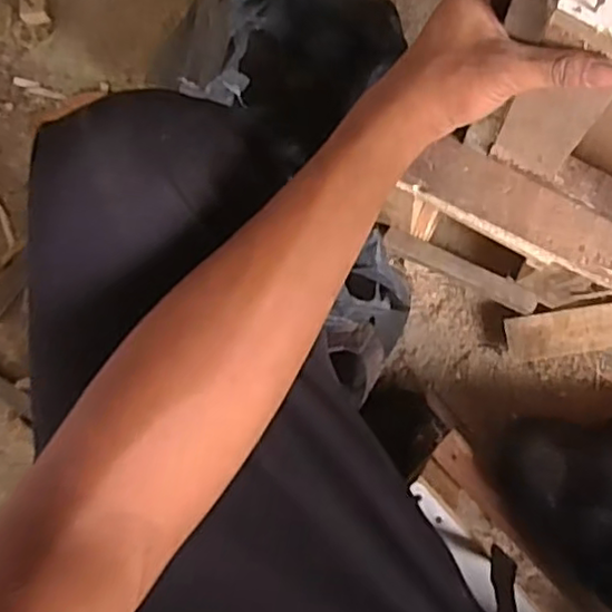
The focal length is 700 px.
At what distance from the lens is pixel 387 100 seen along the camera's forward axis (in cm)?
35.9

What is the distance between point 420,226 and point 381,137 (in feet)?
1.179

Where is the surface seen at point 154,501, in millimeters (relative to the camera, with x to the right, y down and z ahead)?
(-56, 73, 314)

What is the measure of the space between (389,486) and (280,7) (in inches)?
18.19

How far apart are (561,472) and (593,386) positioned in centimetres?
16.7

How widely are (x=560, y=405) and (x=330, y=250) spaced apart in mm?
490

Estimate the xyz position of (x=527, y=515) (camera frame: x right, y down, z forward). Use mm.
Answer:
(193, 173, 616)

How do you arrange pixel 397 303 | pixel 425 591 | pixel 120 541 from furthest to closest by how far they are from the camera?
pixel 397 303, pixel 425 591, pixel 120 541

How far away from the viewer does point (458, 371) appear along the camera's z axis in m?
0.763

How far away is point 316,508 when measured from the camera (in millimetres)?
399

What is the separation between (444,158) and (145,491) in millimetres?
340

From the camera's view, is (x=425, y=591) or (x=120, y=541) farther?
(x=425, y=591)

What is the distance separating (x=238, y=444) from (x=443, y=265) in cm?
41.9

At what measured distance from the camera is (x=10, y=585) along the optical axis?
27.5cm

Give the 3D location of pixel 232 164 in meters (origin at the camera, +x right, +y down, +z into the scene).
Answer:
(-0.038, -0.080, 0.387)

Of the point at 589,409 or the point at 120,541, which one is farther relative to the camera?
the point at 589,409

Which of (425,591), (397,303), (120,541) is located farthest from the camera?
(397,303)

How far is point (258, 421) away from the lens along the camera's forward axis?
352mm

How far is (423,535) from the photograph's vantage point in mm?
413

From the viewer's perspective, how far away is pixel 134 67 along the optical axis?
81.9cm

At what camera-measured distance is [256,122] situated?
0.772m

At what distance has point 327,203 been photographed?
1.142 feet
